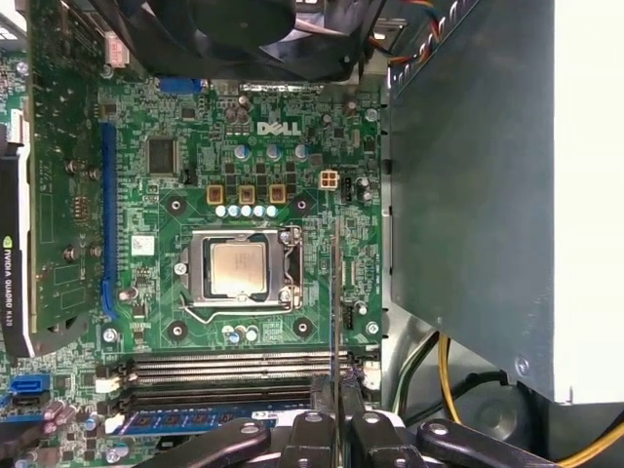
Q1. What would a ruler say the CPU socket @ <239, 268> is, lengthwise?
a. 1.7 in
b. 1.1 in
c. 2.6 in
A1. c

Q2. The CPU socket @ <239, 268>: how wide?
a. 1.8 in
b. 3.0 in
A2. a

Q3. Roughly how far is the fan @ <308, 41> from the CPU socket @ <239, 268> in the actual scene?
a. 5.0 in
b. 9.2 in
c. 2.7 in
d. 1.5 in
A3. a

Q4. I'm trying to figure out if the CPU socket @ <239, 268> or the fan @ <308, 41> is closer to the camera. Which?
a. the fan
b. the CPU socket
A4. a

